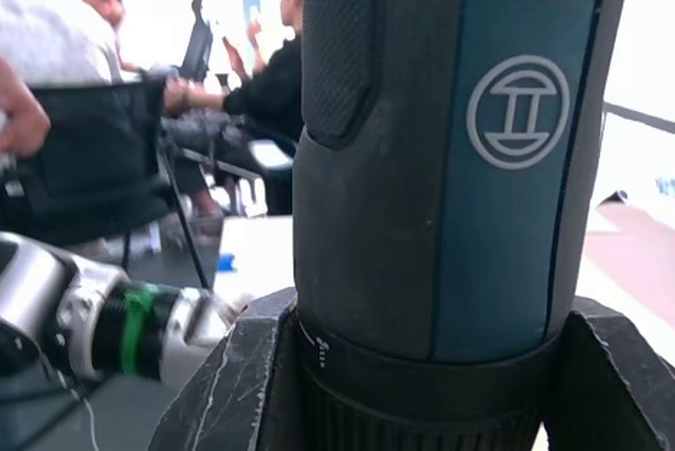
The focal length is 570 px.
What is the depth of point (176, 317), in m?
0.34
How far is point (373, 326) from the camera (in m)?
0.07
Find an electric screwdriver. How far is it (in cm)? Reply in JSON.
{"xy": [461, 16], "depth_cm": 5.6}
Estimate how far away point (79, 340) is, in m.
0.32
